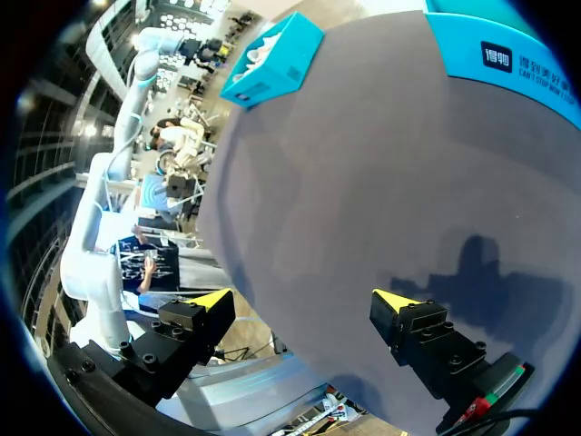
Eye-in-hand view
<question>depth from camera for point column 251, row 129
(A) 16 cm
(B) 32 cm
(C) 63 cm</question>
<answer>C</answer>
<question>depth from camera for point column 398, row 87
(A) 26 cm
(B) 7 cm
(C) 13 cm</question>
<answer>A</answer>
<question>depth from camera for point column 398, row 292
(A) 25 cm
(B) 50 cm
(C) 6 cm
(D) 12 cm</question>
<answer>A</answer>
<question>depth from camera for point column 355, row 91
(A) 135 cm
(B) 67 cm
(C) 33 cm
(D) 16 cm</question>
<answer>C</answer>
